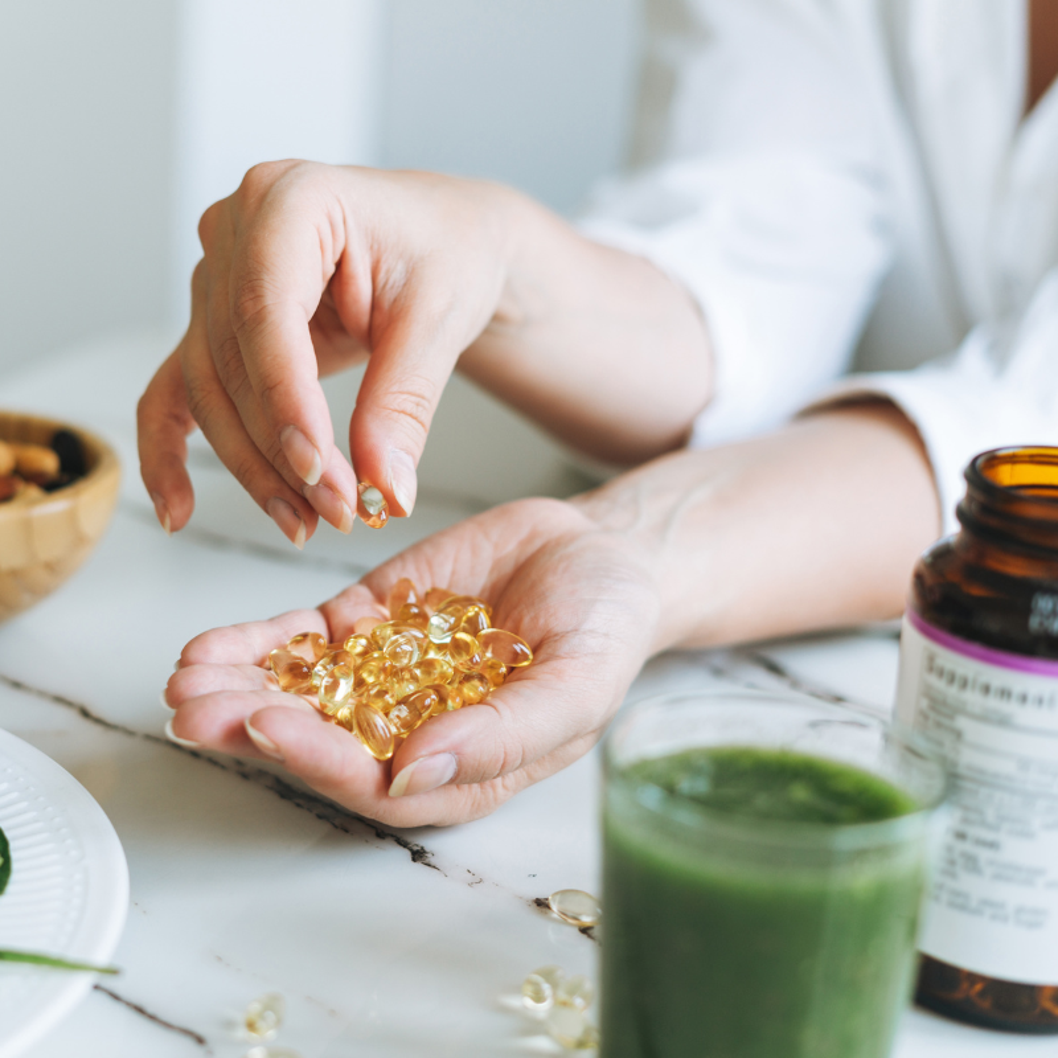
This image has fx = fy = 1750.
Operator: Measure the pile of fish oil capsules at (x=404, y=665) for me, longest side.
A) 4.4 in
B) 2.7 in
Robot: B
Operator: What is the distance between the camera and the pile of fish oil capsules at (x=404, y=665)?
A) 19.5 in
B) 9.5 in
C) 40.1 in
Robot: A
